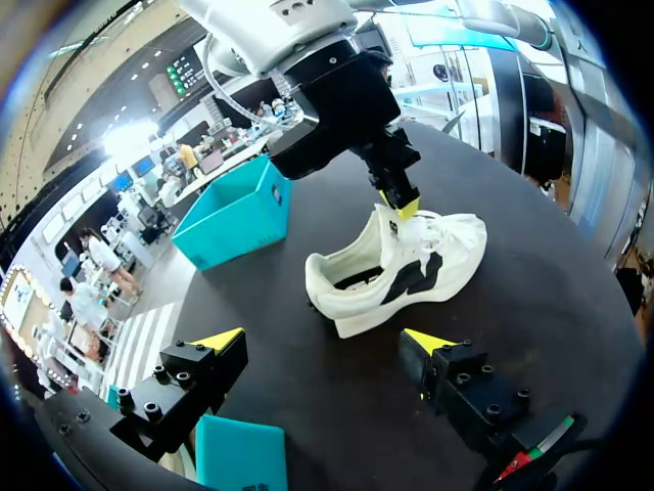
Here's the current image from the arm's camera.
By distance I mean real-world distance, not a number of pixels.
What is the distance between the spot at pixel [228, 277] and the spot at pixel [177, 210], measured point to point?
Approximately 75.0 inches.
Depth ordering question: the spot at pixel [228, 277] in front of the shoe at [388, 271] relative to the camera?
No.
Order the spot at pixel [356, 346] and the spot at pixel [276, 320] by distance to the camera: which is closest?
The spot at pixel [356, 346].
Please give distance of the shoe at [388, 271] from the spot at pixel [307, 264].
Approximately 3.7 inches.
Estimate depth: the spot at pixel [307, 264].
Approximately 9.9 inches.
